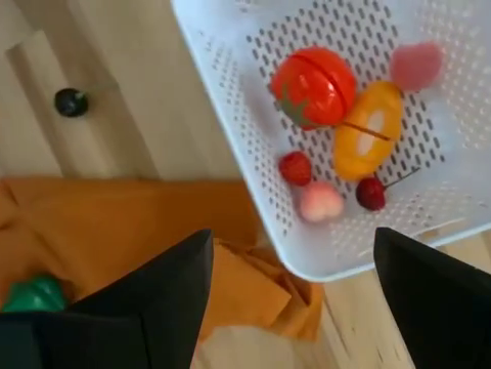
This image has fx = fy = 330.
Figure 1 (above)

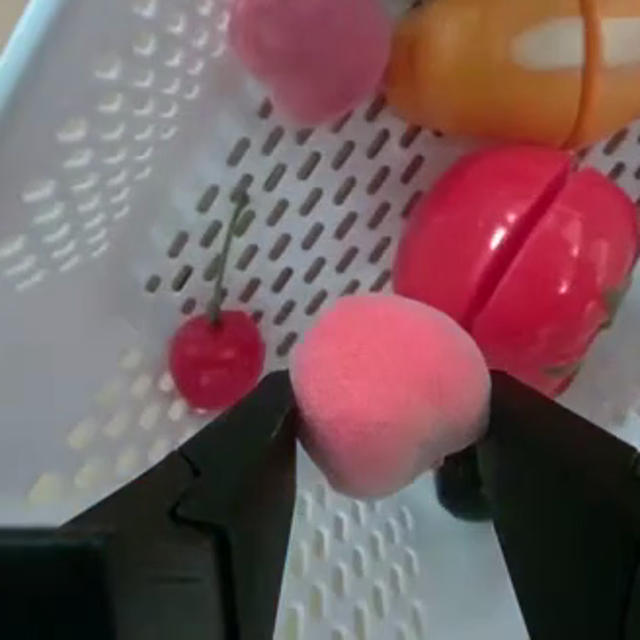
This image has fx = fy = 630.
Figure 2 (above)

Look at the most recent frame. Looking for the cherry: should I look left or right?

left

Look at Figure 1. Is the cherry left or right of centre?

right

